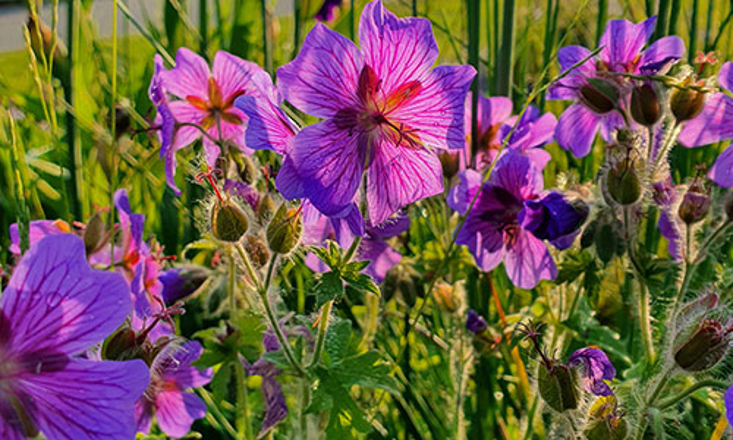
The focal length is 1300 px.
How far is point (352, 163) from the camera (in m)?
0.27
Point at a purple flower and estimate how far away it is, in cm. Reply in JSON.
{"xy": [204, 103], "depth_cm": 34.6}
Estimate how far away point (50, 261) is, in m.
0.22
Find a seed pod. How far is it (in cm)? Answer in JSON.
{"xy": [559, 386], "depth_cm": 26.4}
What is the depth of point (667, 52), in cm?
33.7
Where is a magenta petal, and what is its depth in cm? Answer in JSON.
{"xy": [329, 165], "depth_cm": 26.4}
